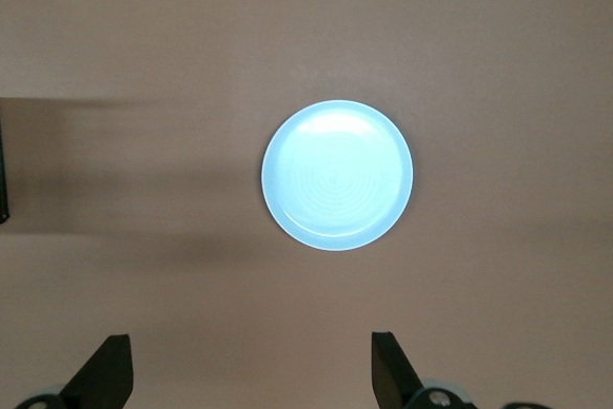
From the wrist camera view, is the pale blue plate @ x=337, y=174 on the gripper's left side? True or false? false
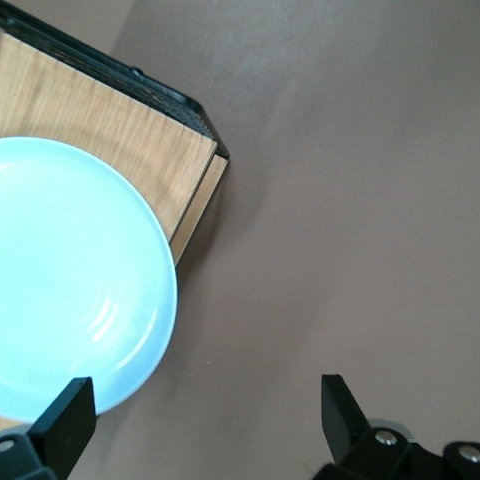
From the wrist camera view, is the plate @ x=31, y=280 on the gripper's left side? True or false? true
